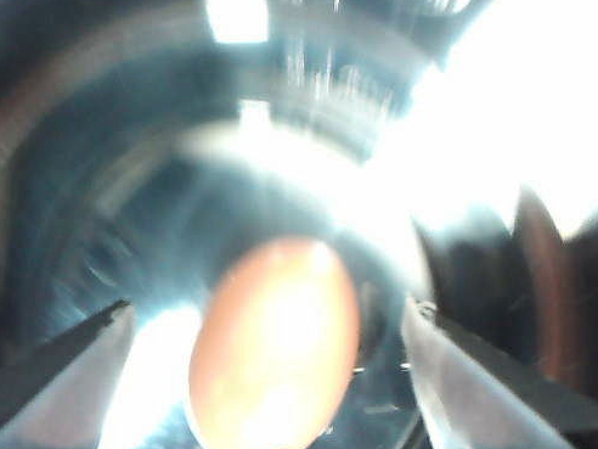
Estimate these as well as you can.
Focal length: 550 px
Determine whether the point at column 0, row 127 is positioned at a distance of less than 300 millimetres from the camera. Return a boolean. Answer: True
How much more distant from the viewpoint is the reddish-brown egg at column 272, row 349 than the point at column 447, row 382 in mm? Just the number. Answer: 49
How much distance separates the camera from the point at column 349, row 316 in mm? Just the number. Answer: 170
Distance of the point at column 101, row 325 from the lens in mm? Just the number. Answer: 112
